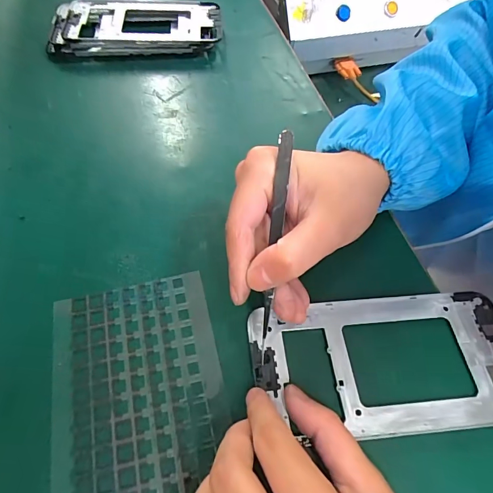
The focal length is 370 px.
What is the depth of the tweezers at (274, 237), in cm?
21.2
